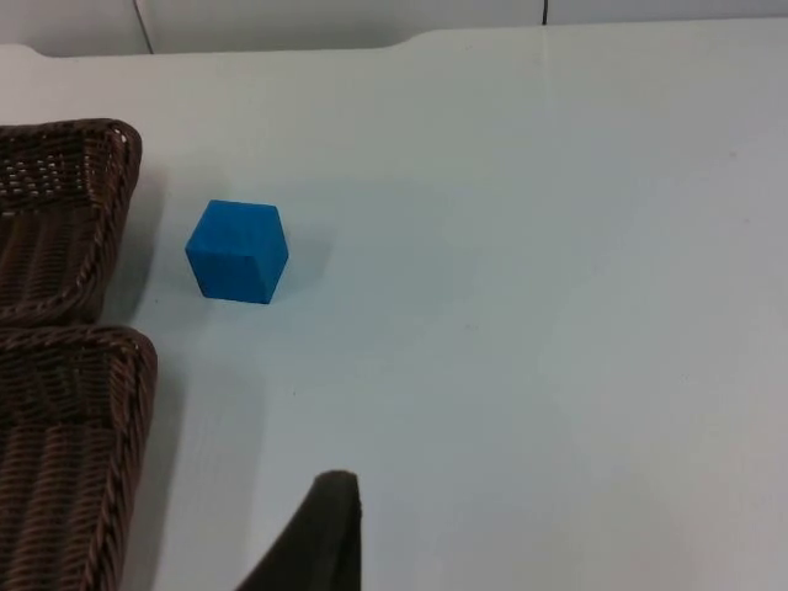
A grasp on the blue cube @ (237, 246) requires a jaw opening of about 7.3 centimeters.
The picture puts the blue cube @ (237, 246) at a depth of 49.0 centimeters.
